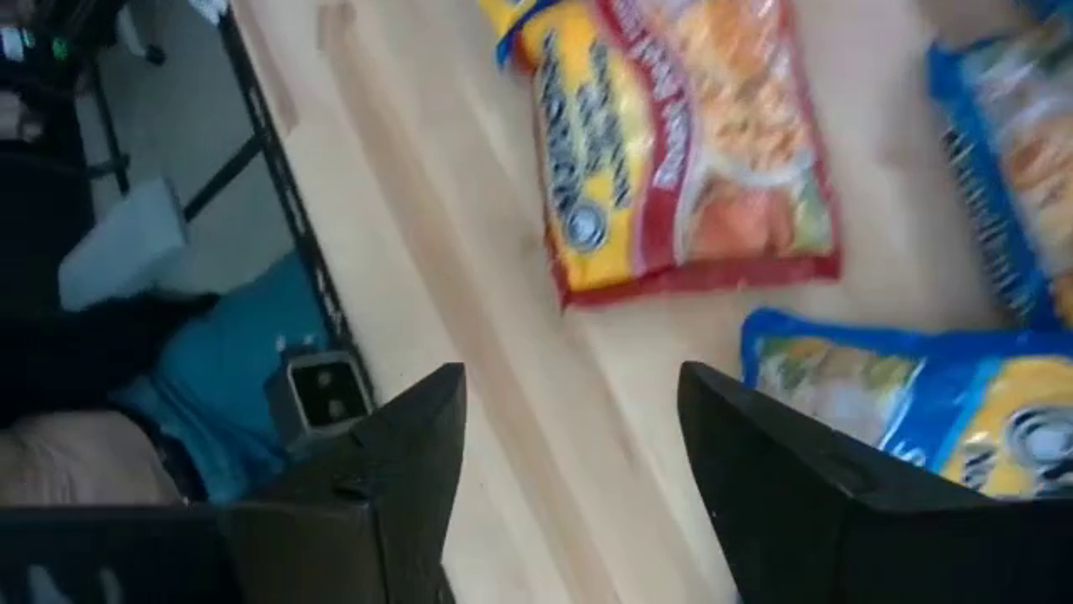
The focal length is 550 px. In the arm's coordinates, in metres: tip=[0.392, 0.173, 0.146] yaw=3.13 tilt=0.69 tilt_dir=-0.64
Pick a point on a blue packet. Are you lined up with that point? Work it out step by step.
Blue packet: at (907, 411)
Going straight down, the gripper lands at: (739, 354)
Offset right in the image: about 0.054 m
Offset up in the image: about -0.014 m
Image right, in the arm's axes = (cos(yaw), sin(yaw)) = (cos(3.13), sin(3.13)) = (-1.000, 0.012)
Image up, in the arm's axes = (-sin(yaw), cos(yaw)) = (-0.012, -1.000)
Move = offset right * image right + offset up * image up = 0.054 * (-1.000, 0.012) + (-0.014) * (-0.012, -1.000) = (-0.054, 0.015) m
New position = tip + move = (0.392, 0.173) + (-0.054, 0.015) = (0.338, 0.188) m
Length of the move = sqrt((-0.054)^2 + 0.015^2) = 0.056 m
Lined up (within 0.02 m)? 0.056 >= 0.02, so no
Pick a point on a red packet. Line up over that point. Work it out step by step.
Red packet: at (688, 151)
Going straight down, the gripper lands at: (739, 354)
Offset right in the image: about -0.016 m
Offset up in the image: about 0.079 m
Image right, in the arm's axes = (cos(yaw), sin(yaw)) = (cos(3.13), sin(3.13)) = (-1.000, 0.012)
Image up, in the arm's axes = (-sin(yaw), cos(yaw)) = (-0.012, -1.000)
Move = offset right * image right + offset up * image up = -0.016 * (-1.000, 0.012) + 0.079 * (-0.012, -1.000) = (0.015, -0.079) m
New position = tip + move = (0.392, 0.173) + (0.015, -0.079) = (0.407, 0.094) m
Length of the move = sqrt(0.015^2 + (-0.079)^2) = 0.080 m
Lined up already (within 0.02 m)? 0.080 >= 0.02, so no
